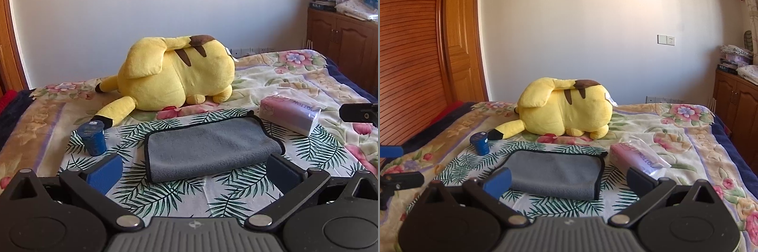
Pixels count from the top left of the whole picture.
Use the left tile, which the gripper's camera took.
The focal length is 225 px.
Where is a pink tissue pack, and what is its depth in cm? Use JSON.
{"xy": [290, 113], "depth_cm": 51.6}
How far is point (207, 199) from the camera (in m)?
0.366
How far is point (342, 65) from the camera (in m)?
1.397
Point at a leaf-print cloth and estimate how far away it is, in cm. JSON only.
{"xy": [164, 193], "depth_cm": 37.8}
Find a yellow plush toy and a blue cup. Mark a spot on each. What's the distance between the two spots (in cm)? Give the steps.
Yellow plush toy: pixel (176, 79), depth ~ 66.7 cm
Blue cup: pixel (93, 137), depth ~ 44.7 cm
Gap in the image plane ~ 22.0 cm
Depth gap = 66.7 - 44.7 = 22.0 cm
Straight-line distance = sqrt(gap in the image plane**2 + depth gap**2) = sqrt(22.0**2 + 22.0**2) = 31.1 cm
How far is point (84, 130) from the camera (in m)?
0.457
